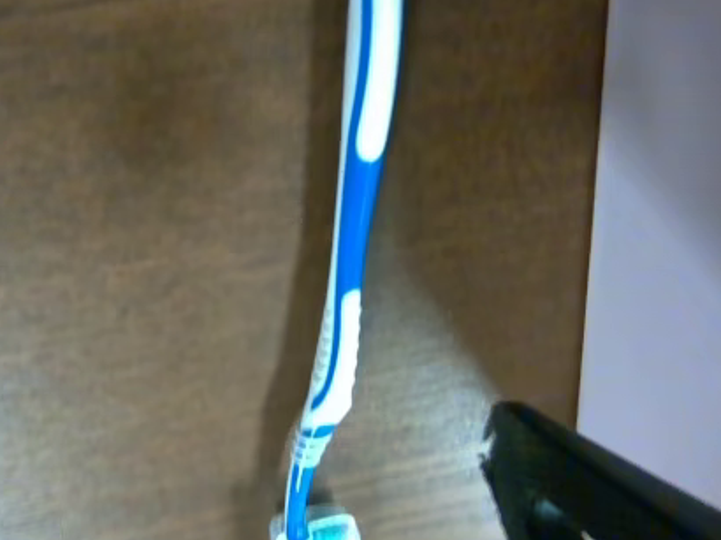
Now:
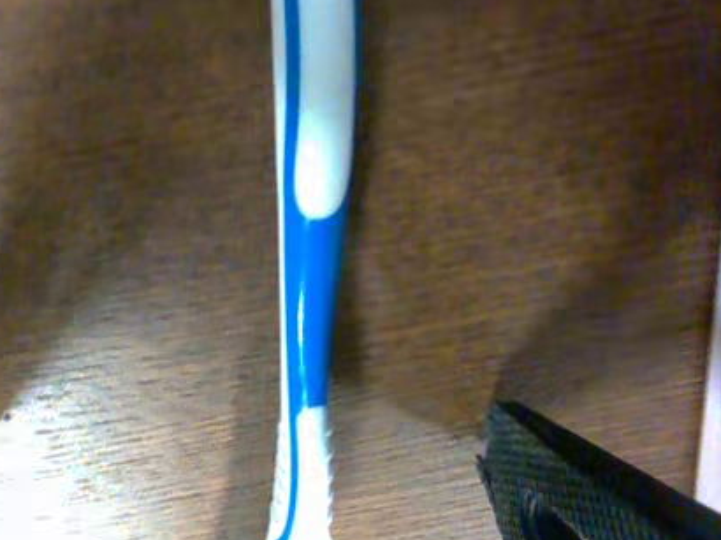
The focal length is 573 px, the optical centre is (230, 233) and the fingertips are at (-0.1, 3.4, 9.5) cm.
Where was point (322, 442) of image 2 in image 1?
[357, 318]
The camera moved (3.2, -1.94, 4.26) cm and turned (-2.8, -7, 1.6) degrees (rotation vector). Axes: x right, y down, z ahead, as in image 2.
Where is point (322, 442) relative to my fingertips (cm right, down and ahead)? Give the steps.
Same point in image 1: (357, 318)
Lens distortion: small
Corrected for the turn = (357, 318) rotated by (2.8, 7, -1.6) degrees = (434, 287)
Parallax in y = 287 - 442 = -155 px
Pixels from centre = 287 - 233 = 54 px
Depth = (focal length * move down - pixels from centre * move ahead) / parallax = (573 * (-1.94) - 54 * 4.26) / (-155) = (-1111.62 - 230.04) / (-155) = -1341.66 / (-155) = 8.7 cm
Right of the camera = (x - centre x) * depth / focal length = (322 - 230) * 8.7 / 573 = 1.4 cm
Down from the camera = (y - centre y) * depth / focal length = (442 - 233) * 8.7 / 573 = 3.2 cm
Offset = (right, down, depth) - fingertips = (1.4, 3.2, 8.7) - (-0.1, 3.4, 9.5) = (1.5, -0.2, -0.8) cm
Between the fingers? yes
